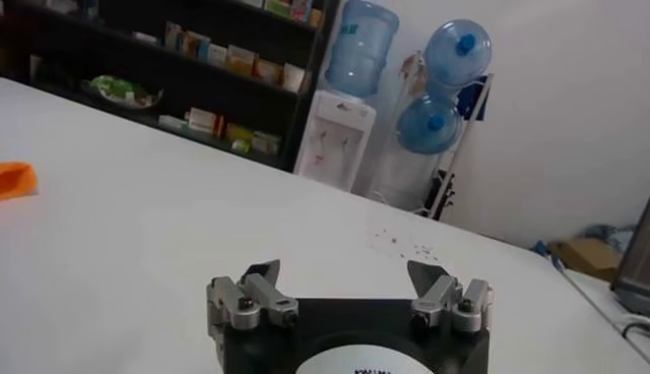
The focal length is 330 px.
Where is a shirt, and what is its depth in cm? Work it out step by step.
Pixel: (17, 179)
Edges: (18, 162), (18, 196)
Apparent span = 196 - 162 = 34 px
Physical span ≈ 3.7 cm
Distance from the camera = focal length × physical span / apparent span = 330 × 3.7 / 34 = 35.9 cm
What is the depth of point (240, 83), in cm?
185.1
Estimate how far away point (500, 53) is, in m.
1.710
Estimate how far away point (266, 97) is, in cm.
185.7
